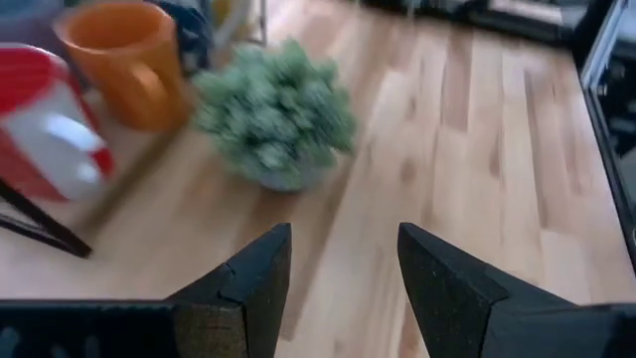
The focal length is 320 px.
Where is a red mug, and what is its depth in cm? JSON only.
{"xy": [41, 129], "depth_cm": 21.1}
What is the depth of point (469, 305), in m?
0.067
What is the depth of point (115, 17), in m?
0.304
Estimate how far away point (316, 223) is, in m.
0.338
